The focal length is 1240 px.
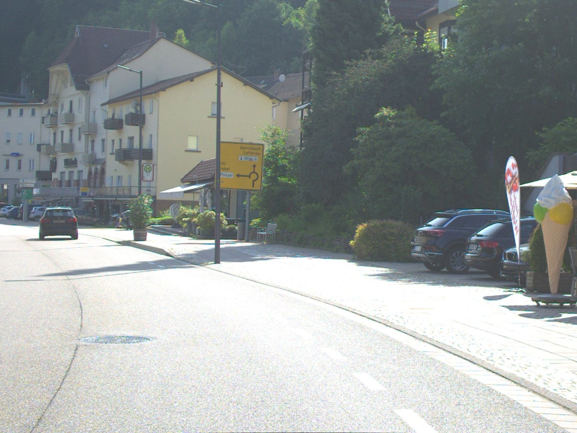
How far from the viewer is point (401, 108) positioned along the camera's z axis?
42020 mm

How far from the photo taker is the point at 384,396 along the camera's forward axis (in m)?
9.72

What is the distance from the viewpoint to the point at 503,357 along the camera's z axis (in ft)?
40.4

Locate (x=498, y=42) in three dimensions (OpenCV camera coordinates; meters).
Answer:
(7.16, -5.89, 42.16)

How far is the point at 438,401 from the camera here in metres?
9.36

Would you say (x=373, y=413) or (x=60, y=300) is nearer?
(x=373, y=413)

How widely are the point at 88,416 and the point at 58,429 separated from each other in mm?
443

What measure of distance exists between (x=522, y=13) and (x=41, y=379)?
3203 centimetres

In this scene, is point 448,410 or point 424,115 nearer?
point 448,410

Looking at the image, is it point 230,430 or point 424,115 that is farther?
point 424,115

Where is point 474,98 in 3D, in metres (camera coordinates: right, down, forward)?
(6.20, -3.90, 41.12)

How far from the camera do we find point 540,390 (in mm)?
10121

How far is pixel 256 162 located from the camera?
170ft

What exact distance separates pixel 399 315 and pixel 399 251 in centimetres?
1784

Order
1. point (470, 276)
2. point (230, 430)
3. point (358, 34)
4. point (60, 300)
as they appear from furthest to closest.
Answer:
point (358, 34), point (470, 276), point (60, 300), point (230, 430)

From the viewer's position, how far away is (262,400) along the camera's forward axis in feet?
31.4

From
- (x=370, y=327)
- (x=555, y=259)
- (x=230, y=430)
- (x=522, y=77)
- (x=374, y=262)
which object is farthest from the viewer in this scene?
(x=522, y=77)

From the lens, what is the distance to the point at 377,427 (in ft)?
27.5

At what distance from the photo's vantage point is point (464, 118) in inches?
1649

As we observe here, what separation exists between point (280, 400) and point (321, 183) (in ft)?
137

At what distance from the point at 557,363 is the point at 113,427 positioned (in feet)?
17.0

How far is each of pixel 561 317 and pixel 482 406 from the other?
8542 mm

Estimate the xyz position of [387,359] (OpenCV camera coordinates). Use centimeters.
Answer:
(97, 139, 1209)
